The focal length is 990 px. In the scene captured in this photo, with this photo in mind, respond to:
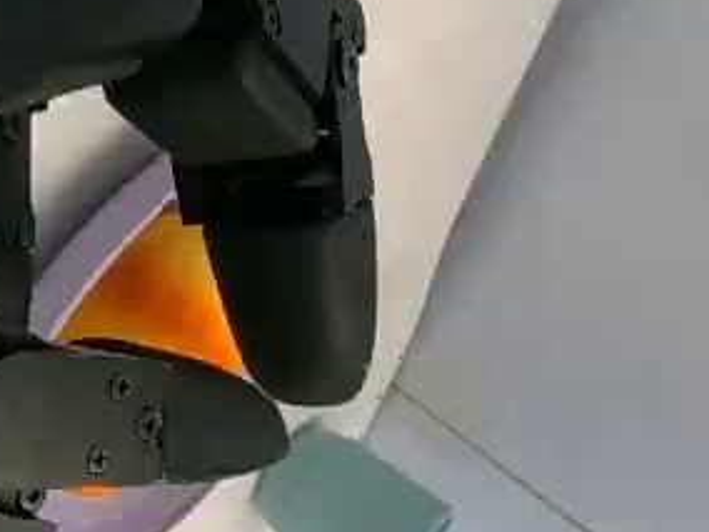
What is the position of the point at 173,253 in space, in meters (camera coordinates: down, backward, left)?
(-0.004, -0.321, 0.060)

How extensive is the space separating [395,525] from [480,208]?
0.203 m

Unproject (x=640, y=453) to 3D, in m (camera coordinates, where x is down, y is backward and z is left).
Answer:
(0.111, -0.602, -0.165)

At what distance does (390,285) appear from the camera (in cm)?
58.1

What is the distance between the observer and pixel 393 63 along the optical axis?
42.0 cm

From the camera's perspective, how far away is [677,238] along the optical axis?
1.838 feet

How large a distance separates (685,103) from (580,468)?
23.0 centimetres

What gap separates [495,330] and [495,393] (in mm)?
43

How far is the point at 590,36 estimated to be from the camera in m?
0.561

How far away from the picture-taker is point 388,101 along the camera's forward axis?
436 millimetres

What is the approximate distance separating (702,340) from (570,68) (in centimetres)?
16.7

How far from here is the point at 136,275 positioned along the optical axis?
0.313 metres

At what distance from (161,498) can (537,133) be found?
1.035 feet

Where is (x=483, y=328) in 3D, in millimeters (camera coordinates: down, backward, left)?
(40, -647, -80)

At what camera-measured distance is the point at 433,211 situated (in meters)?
0.571

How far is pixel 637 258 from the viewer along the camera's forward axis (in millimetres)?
576

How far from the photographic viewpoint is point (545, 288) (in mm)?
613
